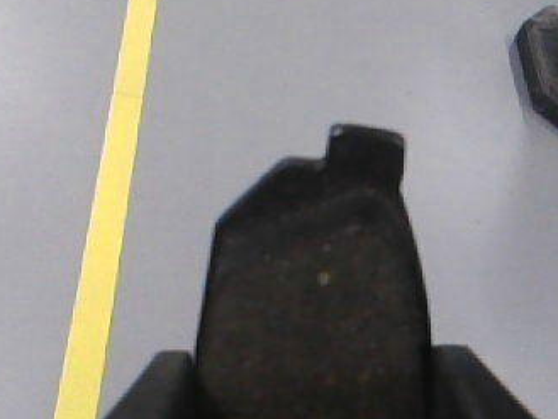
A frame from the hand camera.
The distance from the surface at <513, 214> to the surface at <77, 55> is 0.86m.
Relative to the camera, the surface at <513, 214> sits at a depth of 1.54m.
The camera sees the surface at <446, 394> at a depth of 0.12m.
